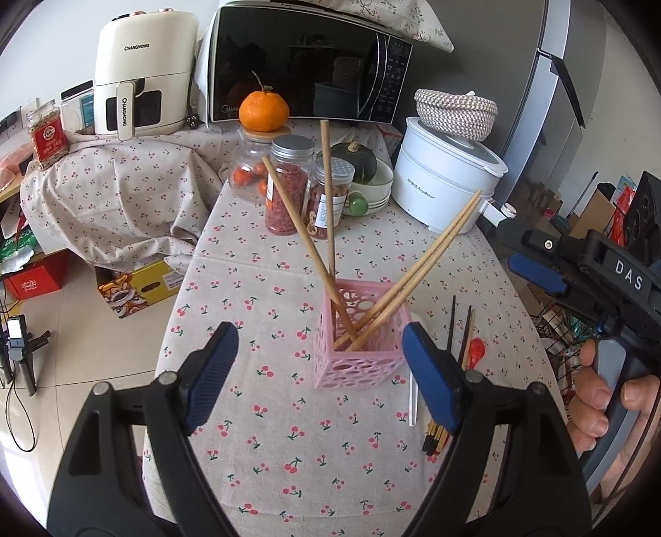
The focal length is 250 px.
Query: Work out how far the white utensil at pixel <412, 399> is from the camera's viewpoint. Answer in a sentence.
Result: The white utensil at pixel <412, 399> sits about 243 millimetres away.
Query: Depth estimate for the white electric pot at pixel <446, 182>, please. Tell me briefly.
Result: Close to 395 millimetres.
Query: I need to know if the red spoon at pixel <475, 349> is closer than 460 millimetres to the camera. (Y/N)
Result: Y.
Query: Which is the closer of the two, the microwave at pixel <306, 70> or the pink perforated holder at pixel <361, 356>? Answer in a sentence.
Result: The pink perforated holder sits closer.
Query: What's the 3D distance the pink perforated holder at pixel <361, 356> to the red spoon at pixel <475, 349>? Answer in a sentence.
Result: I get 230 millimetres.
